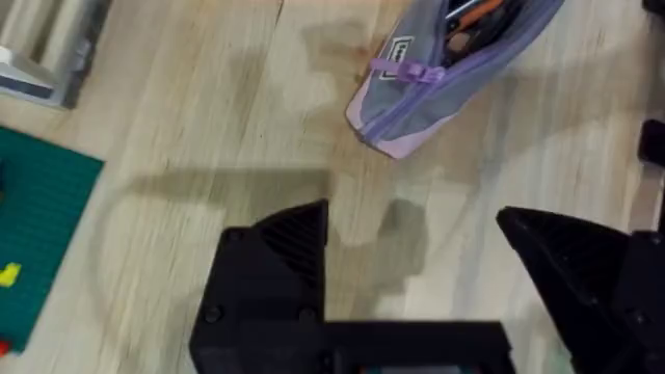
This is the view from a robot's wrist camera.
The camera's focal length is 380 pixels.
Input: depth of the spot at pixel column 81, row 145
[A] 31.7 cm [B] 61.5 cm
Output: [A]
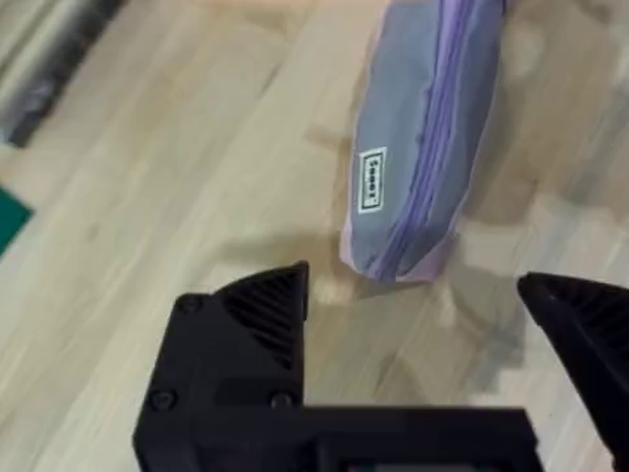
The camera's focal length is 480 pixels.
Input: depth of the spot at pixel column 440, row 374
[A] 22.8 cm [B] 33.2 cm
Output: [B]
